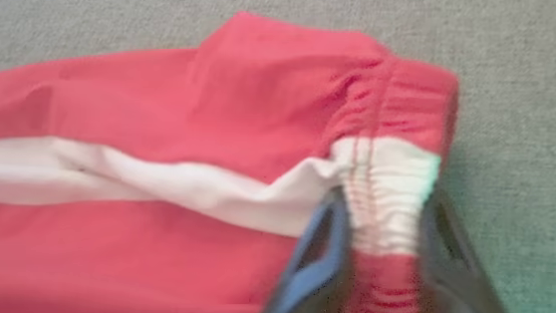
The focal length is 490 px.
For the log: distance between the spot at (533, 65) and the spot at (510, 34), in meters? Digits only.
0.016
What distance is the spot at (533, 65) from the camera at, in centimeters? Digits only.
14.6
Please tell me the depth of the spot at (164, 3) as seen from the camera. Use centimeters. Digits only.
22.9
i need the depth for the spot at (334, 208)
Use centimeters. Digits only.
9.6
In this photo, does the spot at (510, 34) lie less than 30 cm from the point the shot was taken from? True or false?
True.
